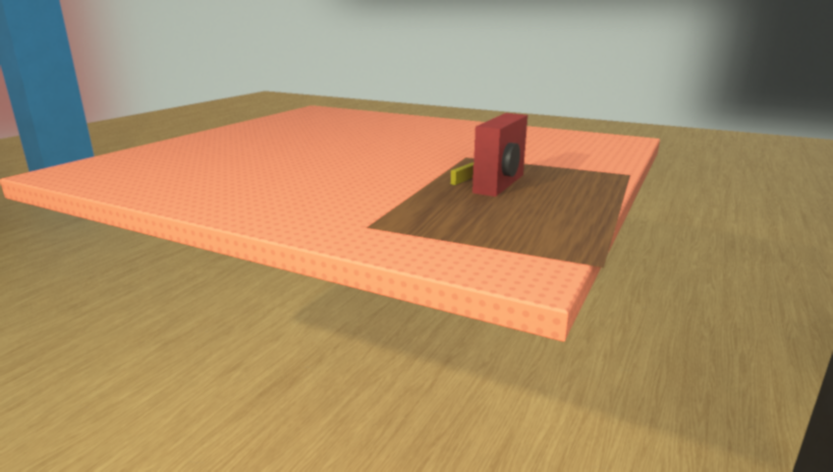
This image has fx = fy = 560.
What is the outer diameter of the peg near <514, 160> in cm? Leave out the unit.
4.3
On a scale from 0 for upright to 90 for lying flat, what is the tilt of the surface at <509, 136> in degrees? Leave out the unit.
0
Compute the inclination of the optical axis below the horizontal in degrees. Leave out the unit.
22
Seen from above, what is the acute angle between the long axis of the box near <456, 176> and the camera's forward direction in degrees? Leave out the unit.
38
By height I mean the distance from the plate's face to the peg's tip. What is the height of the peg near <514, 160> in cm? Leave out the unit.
1.0
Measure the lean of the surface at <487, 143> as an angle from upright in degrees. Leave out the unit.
0
